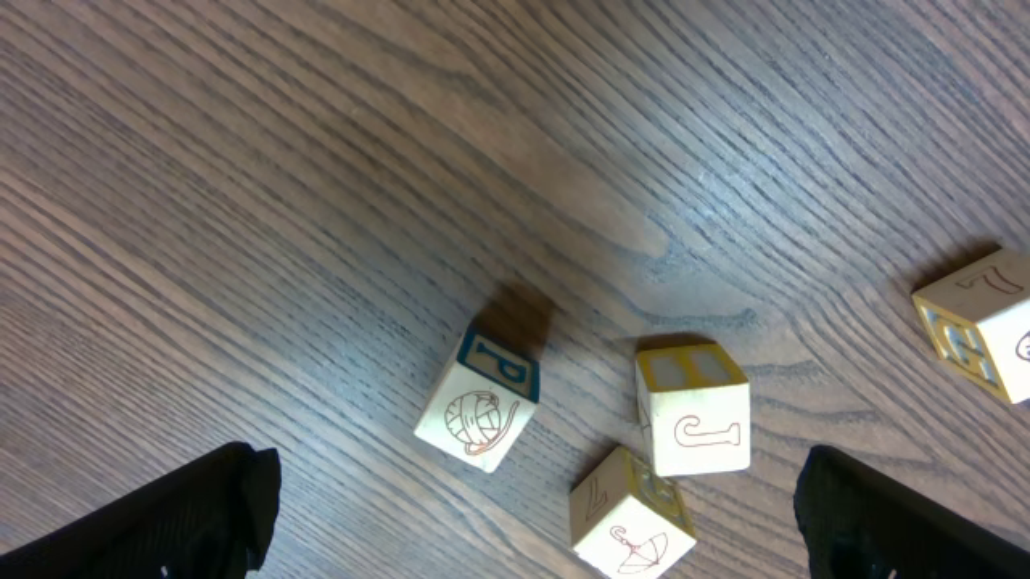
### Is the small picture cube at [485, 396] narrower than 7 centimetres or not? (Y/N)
Y.

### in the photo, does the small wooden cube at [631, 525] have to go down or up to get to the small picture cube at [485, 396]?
Up.

